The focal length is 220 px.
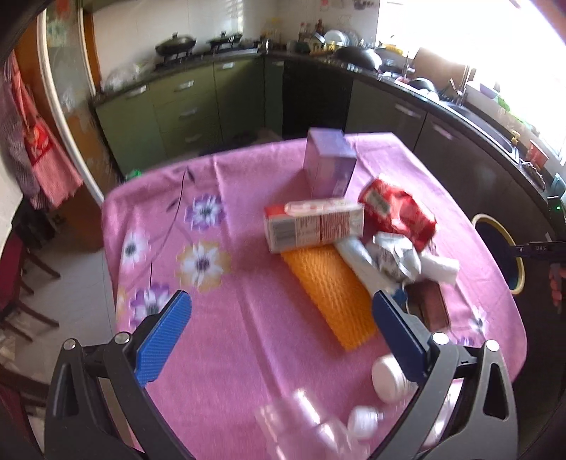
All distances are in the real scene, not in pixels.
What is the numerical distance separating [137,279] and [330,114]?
46.06 inches

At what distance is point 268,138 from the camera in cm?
165.2

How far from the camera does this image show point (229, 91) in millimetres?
1335

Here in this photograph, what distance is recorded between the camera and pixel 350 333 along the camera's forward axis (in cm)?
18.5

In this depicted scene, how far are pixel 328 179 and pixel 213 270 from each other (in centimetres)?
19.2

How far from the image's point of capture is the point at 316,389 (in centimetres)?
16.5

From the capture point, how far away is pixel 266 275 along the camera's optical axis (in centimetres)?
24.2

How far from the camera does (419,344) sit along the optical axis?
0.203 feet

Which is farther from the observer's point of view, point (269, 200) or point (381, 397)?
point (269, 200)

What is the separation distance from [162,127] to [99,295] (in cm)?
119.2

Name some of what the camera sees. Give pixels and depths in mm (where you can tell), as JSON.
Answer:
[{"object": "crushed red can", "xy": [398, 211], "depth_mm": 236}, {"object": "red-and-white carton", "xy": [313, 225], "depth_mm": 229}, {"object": "pink flowered tablecloth", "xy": [230, 333], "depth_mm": 200}, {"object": "purple box", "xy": [329, 163], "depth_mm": 270}, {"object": "sink", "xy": [482, 125]}, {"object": "red checked apron", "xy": [39, 149]}]

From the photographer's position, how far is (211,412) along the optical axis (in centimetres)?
14.6

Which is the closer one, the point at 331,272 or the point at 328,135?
the point at 331,272

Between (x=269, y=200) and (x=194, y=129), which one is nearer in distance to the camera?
(x=269, y=200)

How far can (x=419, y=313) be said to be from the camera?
0.21 metres

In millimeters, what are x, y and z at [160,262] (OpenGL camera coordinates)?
(-154, -39, -247)

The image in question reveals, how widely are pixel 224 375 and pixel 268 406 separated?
5.2 centimetres

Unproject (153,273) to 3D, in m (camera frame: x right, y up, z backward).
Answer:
(-0.160, -0.052, -0.237)
